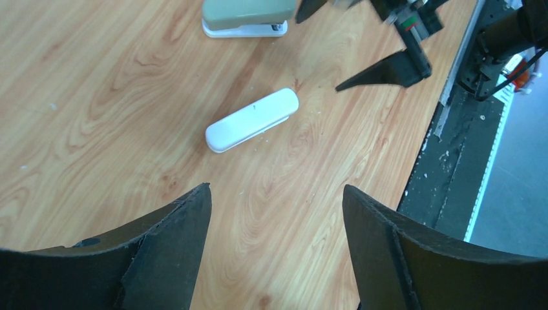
What's the remaining forward stroke to the stapler located at x=234, y=19 in centimeters? -> Approx. 22.9 cm.
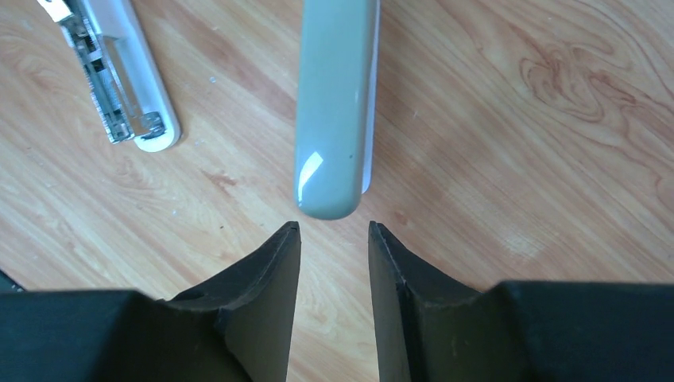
What's the remaining forward stroke to the stapler located at x=99, y=24 in centimeters? -> Approx. 9.0 cm.
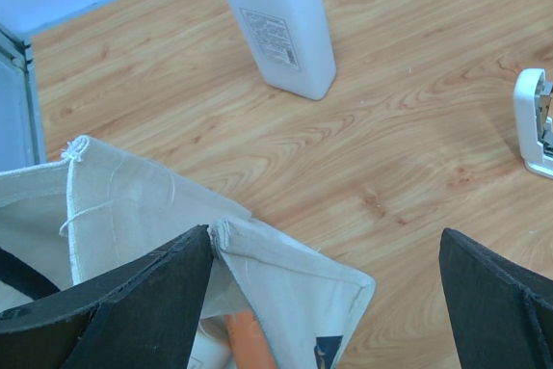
What's the remaining forward stroke to the beige cloth bag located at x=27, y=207 in centimeters? -> Approx. 2.4 cm.
